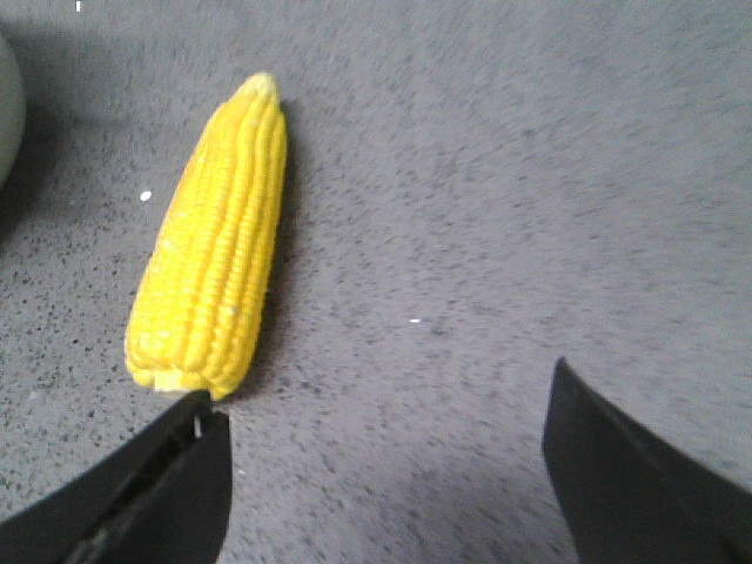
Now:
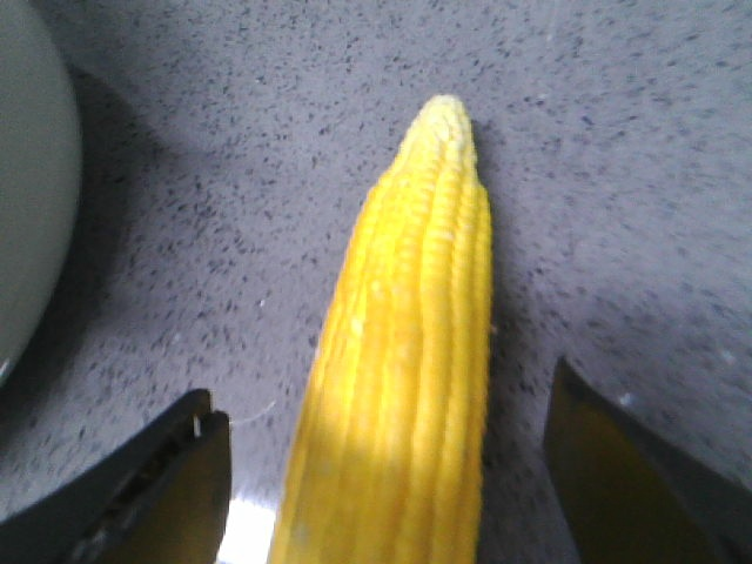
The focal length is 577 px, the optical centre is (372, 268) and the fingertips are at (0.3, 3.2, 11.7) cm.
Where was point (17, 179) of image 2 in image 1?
out of view
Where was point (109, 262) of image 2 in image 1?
[40, 181]
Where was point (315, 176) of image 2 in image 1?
[185, 130]
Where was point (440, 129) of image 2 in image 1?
[256, 85]
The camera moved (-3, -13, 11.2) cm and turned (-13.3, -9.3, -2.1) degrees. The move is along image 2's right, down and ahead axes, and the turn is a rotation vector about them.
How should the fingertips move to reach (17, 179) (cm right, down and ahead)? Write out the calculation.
Same point in image 1: out of view, so can't triangulate
Depth ≈ 17.8 cm
Right of the camera ≈ -10.8 cm
Down from the camera ≈ -2.7 cm
Offset = (right, down, depth) − fingertips = (-10.8, -2.7, 17.8) − (0.3, 3.2, 11.7) = (-11.1, -5.9, 6.1) cm
Between the fingers? no
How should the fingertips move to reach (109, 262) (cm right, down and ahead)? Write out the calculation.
Same point in image 1: (40, 181)
Lens distortion: small
With the camera's turn undone = (40, 181) rotated by (13.3, 9.3, 2.1) degrees = (144, 38)
Parallax in y = 38 − 262 = -224 px
Pixels from centre = 38 − 268 = -230 px
Depth = (focal length × move down − pixels from centre × move ahead) ÷ parallax = (577 × (-13) − (-230) × 11.2) ÷ (-224) = (-7501 − (-2576)) ÷ (-224) = -4925 ÷ (-224) = 22.0 cm
Right of the camera = (x − centre x) × depth ÷ focal length = (109 − 372) × 22.0 ÷ 577 = -10.0 cm
Down from the camera = (y − centre y) × depth ÷ focal length = (262 − 268) × 22.0 ÷ 577 = -0.2 cm
Offset = (right, down, depth) − fingertips = (-10.0, -0.2, 22.0) − (0.3, 3.2, 11.7) = (-10.3, -3.4, 10.3) cm
Between the fingers? no
